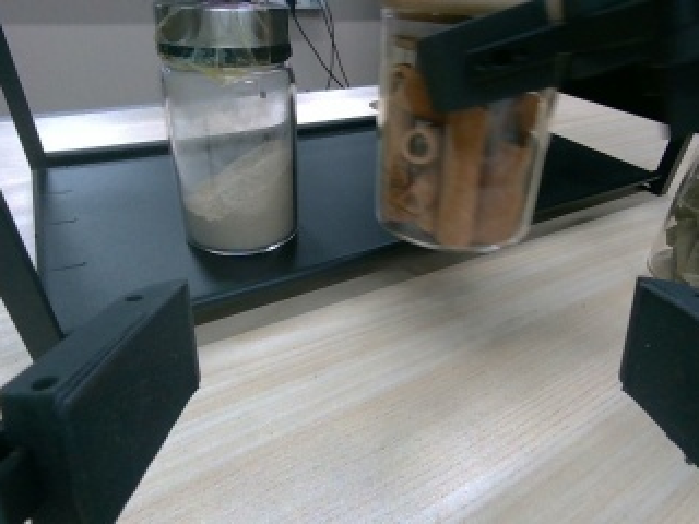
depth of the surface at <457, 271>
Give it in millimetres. 266 millimetres
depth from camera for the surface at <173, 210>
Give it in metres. 0.302 metres
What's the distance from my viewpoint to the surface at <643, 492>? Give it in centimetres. 15.5 centimetres
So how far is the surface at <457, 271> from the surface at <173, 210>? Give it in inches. 7.0 inches
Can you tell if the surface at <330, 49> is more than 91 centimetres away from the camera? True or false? True
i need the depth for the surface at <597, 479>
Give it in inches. 6.2 inches
